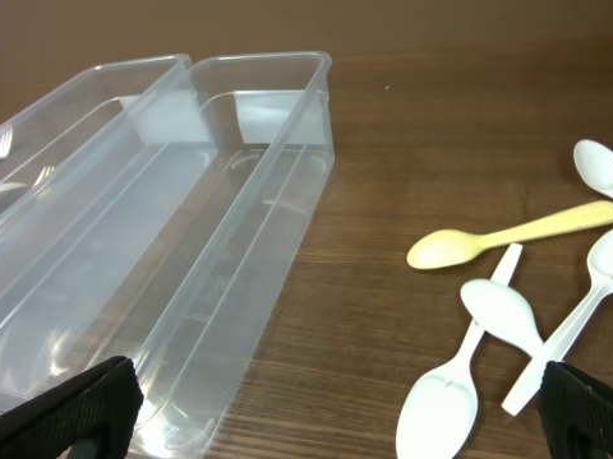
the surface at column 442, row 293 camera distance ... 26.9 centimetres.
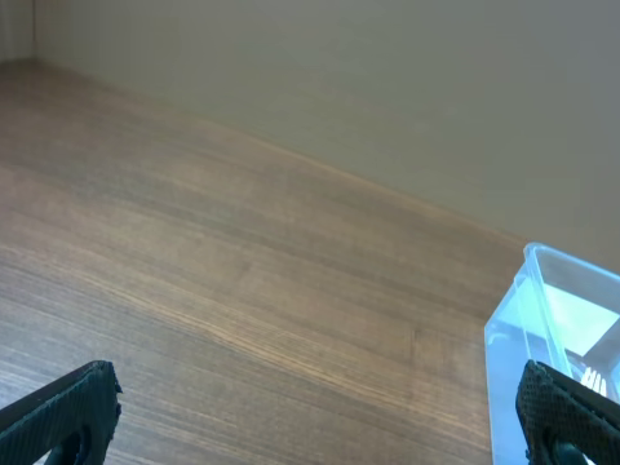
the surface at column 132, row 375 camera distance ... 27.0 centimetres.
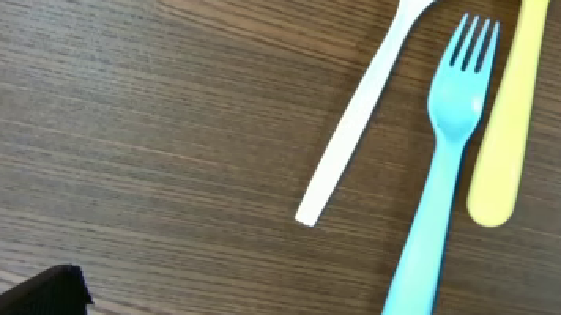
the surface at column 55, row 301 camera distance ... 9.2 centimetres.
